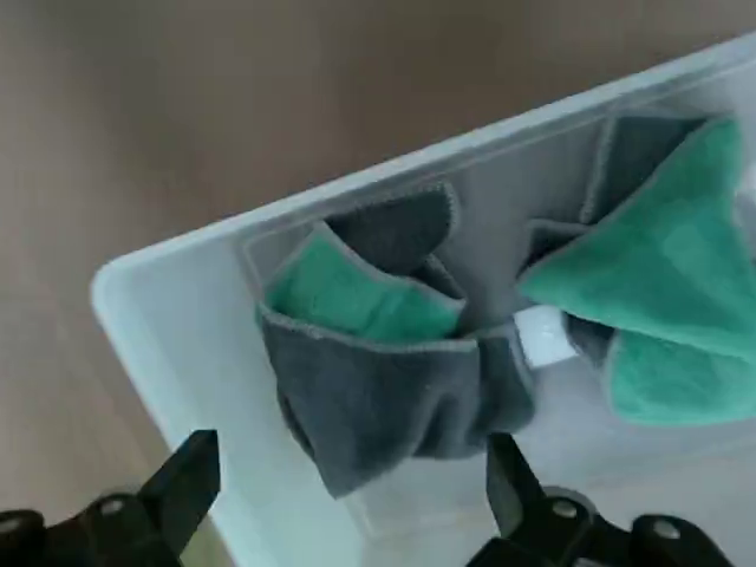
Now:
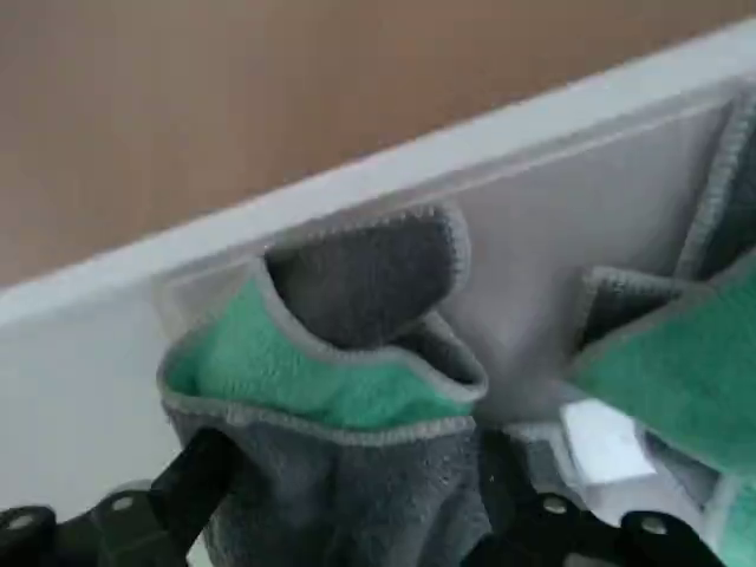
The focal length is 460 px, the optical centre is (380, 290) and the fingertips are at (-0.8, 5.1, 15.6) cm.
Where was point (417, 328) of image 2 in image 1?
[424, 265]
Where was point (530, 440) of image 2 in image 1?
[495, 338]
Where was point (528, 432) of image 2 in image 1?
[493, 333]
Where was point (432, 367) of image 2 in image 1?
[434, 290]
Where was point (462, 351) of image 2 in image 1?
[450, 281]
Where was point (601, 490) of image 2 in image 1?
[541, 373]
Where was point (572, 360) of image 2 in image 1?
[519, 278]
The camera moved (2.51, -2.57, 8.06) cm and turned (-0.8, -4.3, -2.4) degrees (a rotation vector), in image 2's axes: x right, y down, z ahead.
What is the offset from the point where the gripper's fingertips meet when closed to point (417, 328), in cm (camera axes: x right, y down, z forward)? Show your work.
Same point in image 1: (424, 265)
Lens distortion: small
Corrected for the turn = (424, 265) rotated by (0.8, 4.3, 2.4) degrees = (460, 261)
Disparity in y = 261 − 328 = -67 px
Pixels from centre = 261 − 290 = -29 px
Depth = (focal length × move down − pixels from centre × move ahead) / disparity = (460 × (-2.57) − (-29) × 8.06) / (-67) = (-1182.2 − (-233.74)) / (-67) = -948.46 / (-67) = 14.2 cm
Right of the camera = (x − centre x) × depth / focal length = (417 − 380) × 14.2 / 460 = 1.1 cm
Down from the camera = (y − centre y) × depth / focal length = (328 − 290) × 14.2 / 460 = 1.2 cm
From the fingertips = (right, down, depth) − fingertips = (1.1, 1.2, 14.2) − (-0.8, 5.1, 15.6) = (1.9, -3.9, -1.4) cm
Between the fingers? no
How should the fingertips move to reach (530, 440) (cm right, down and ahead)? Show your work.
Same point in image 1: (495, 338)
Lens distortion: small
Corrected for the turn = (495, 338) rotated by (0.8, 4.3, 2.4) degrees = (530, 338)
Disparity in y = 338 − 440 = -102 px
Pixels from centre = 338 − 290 = 48 px
Depth = (focal length × move down − pixels from centre × move ahead) / disparity = (460 × (-2.57) − 48 × 8.06) / (-102) = (-1182.2 − 386.88) / (-102) = -1569.08 / (-102) = 15.4 cm
Right of the camera = (x − centre x) × depth / focal length = (530 − 380) × 15.4 / 460 = 5.0 cm
Down from the camera = (y − centre y) × depth / focal length = (440 − 290) × 15.4 / 460 = 5.0 cm
From the fingertips = (right, down, depth) − fingertips = (5.0, 5.0, 15.4) − (-0.8, 5.1, 15.6) = (5.8, -0.1, -0.2) cm
Between the fingers? no
